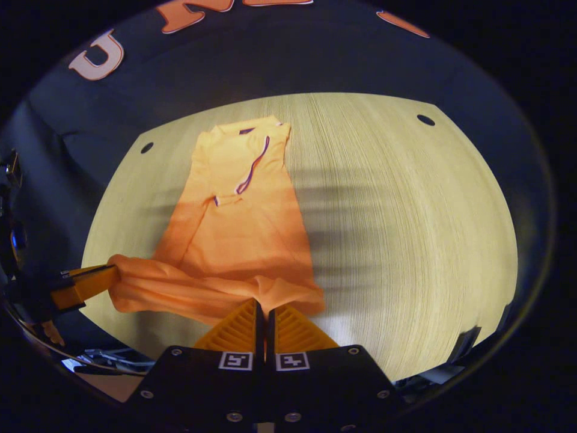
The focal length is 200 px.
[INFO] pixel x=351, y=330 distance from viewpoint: 0.200 metres
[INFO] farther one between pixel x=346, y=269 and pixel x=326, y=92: pixel x=326, y=92
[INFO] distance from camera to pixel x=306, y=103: 0.447 metres
